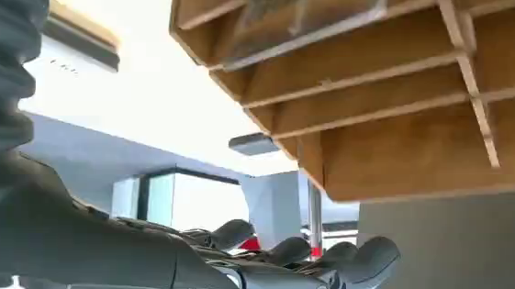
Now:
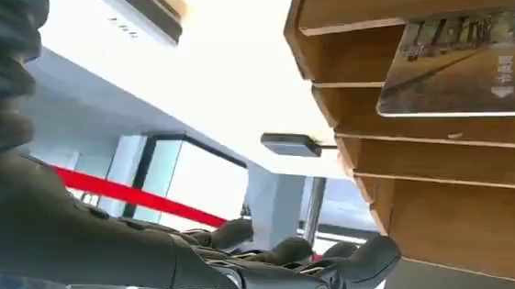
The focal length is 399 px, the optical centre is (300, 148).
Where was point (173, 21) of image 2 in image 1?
[109, 52]
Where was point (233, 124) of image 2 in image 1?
[200, 136]
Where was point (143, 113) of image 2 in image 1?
[130, 157]
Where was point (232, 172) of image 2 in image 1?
[227, 190]
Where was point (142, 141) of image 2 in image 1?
[136, 183]
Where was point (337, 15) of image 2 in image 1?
[202, 8]
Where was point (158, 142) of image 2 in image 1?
[151, 180]
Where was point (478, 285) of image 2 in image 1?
[434, 221]
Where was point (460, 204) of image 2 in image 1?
[375, 145]
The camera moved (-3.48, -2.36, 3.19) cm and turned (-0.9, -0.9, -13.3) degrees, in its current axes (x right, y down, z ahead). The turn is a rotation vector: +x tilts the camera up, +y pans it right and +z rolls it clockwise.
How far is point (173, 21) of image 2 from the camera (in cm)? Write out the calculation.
In image 1: (109, 52)
Lens distortion: small
With the camera's turn undone = (109, 52) rotated by (0.9, 0.9, 13.3) degrees = (143, 5)
Parallax in x = 143 − 173 = -30 px
Pixels from centre = 143 − 300 = -157 px
Depth = (focal length × move right − pixels from centre × move ahead) / parallax = (399 × (-3.48) − (-157) × 3.19) / (-30) = (-1388.52 − (-500.83)) / (-30) = -887.69 / (-30) = 29.6 cm
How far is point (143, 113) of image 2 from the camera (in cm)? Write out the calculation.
In image 1: (130, 157)
Lens distortion: small
With the camera's turn undone = (130, 157) rotated by (0.9, 0.9, 13.3) degrees = (140, 112)
Parallax in x = 140 − 143 = -3 px, too small to triangulate
Depth ≈ 289.2 cm
